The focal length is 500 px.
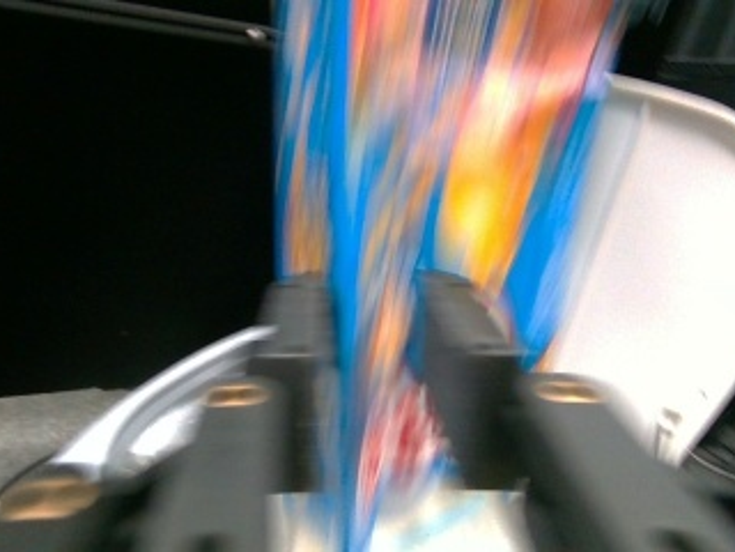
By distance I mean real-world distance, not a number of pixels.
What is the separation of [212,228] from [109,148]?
0.27m

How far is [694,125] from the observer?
16.3 centimetres

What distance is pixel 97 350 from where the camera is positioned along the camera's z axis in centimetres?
114.8

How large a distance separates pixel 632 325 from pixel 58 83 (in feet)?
3.25

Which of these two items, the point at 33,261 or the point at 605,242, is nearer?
the point at 605,242

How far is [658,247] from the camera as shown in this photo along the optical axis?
177 mm

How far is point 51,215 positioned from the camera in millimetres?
955

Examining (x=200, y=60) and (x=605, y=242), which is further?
(x=200, y=60)

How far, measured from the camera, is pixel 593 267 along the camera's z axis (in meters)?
0.19

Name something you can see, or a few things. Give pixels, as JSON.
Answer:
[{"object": "packet", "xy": [416, 173]}]

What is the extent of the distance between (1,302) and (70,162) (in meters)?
0.35

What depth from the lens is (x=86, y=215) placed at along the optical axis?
3.216 feet

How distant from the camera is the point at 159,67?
899mm

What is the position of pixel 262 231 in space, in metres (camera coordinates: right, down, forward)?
(-0.243, -0.104, 1.140)

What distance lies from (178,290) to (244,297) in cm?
15.7

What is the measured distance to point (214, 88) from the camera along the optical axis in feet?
3.13

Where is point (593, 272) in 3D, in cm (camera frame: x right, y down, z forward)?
(8.4, -0.1, 19.3)

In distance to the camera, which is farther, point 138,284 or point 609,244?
point 138,284
